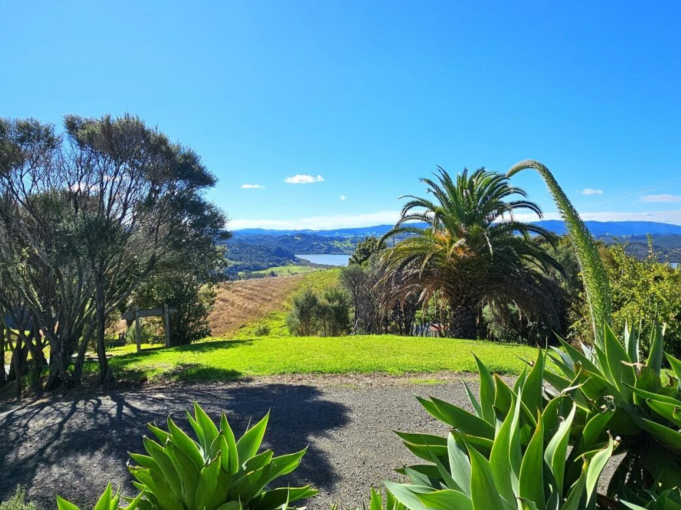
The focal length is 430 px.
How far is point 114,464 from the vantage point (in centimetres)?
507

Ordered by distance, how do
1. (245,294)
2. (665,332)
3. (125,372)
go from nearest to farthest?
1. (665,332)
2. (125,372)
3. (245,294)

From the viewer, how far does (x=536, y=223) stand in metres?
16.0

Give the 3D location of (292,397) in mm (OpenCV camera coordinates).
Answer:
(-936, 2707, 7908)

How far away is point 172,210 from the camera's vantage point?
11.3 metres

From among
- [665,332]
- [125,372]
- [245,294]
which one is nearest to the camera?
[665,332]

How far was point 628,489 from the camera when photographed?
1.63 m

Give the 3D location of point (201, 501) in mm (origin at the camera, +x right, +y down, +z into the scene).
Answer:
(-630, 1114, 1834)

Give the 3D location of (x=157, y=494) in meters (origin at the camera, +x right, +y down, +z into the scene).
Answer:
(-0.86, 1.12, 1.89)

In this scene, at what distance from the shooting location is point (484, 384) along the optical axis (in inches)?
76.8

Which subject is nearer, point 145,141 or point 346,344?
point 145,141

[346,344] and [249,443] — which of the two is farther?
[346,344]

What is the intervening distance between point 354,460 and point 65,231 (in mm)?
8557

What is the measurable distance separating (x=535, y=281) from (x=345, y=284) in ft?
43.8

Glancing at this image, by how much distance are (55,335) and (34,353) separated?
7.29 feet

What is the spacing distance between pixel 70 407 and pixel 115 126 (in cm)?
677

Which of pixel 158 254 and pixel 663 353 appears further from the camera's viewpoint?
pixel 158 254

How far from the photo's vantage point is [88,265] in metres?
10.1

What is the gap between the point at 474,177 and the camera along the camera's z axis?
1509 cm

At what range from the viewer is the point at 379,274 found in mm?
18395

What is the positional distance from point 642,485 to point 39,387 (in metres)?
13.6

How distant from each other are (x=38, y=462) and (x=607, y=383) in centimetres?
647

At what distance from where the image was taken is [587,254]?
1775mm
